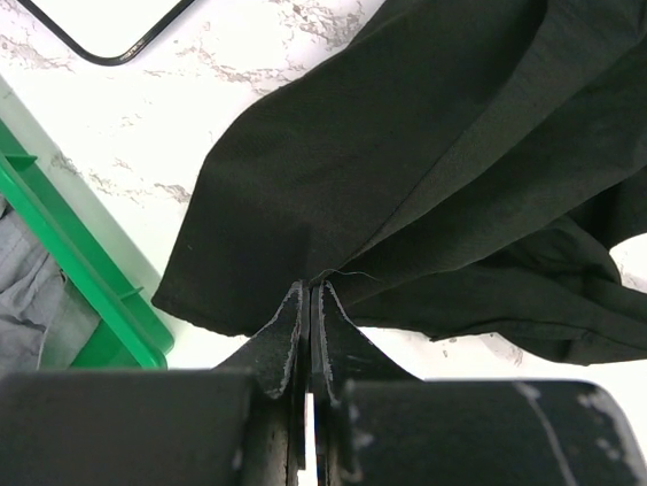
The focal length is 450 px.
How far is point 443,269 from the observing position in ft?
0.784

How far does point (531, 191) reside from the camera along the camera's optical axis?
0.780ft

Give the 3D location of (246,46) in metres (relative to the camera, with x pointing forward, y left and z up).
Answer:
(0.315, 0.055, 0.139)

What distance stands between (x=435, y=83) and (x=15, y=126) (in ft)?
1.015

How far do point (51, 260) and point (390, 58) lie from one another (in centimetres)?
27.5

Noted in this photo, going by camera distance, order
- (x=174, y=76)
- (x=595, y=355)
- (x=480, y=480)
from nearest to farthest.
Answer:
(x=480, y=480)
(x=595, y=355)
(x=174, y=76)

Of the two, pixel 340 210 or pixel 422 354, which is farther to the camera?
pixel 422 354

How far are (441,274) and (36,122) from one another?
0.317 m

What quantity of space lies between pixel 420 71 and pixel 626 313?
19.3 cm

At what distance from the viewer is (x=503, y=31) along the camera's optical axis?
0.245 m

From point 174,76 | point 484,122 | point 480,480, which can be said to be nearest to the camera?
point 480,480

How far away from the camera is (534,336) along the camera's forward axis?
288 millimetres

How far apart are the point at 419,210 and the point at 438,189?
0.58 inches

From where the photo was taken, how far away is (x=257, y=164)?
0.810 ft

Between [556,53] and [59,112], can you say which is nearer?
[556,53]

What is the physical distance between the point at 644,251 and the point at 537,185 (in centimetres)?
13.4

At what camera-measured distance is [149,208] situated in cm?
33.4

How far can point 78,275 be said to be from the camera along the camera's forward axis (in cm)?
27.8

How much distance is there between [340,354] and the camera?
0.087 metres

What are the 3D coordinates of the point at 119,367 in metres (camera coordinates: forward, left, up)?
(0.343, 0.157, -0.095)

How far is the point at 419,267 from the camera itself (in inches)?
9.39

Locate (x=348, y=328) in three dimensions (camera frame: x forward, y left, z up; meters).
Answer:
(0.103, -0.006, -0.019)

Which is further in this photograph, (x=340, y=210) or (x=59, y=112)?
(x=59, y=112)
